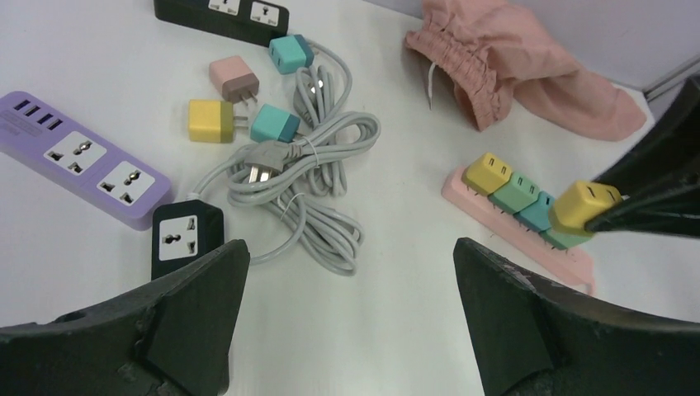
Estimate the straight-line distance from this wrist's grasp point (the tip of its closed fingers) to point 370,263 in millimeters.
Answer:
253

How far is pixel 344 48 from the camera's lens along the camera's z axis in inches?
20.58

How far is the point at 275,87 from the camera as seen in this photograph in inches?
17.76

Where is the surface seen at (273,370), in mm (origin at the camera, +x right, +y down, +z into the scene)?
(-74, 155, 321)

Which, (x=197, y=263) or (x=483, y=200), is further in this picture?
(x=483, y=200)

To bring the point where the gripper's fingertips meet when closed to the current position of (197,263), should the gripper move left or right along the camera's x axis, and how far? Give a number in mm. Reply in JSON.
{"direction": "left", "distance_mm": 47}

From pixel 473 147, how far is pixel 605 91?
0.268 m

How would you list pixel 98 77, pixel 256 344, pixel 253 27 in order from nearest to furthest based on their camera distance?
pixel 256 344
pixel 98 77
pixel 253 27

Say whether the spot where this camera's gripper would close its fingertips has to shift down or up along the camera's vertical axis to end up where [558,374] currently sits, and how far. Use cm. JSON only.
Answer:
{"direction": "down", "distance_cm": 1.8}

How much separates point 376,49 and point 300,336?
1.387 ft

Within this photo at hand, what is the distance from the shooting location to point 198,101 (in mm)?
378

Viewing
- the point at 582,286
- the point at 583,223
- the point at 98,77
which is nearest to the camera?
the point at 583,223

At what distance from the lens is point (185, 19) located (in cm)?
43.1

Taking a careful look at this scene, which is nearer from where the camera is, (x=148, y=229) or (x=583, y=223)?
(x=583, y=223)

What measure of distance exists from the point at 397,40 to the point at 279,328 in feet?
1.527

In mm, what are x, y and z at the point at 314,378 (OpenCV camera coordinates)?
(-38, 166, 330)

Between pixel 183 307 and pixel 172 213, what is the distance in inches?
9.32

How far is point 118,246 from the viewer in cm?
31.8

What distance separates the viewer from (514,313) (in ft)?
0.304

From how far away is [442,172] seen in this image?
48.9 cm

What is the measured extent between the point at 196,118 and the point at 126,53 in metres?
0.124

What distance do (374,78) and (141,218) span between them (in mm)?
355

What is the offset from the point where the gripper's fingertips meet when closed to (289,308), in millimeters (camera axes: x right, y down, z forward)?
(-63, 88, 198)

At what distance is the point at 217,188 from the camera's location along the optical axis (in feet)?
1.217

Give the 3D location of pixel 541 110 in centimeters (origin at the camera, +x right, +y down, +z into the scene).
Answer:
(32.0, -15.2, 60.9)

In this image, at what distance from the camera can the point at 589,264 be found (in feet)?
1.561

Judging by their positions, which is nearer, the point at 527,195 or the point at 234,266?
the point at 234,266
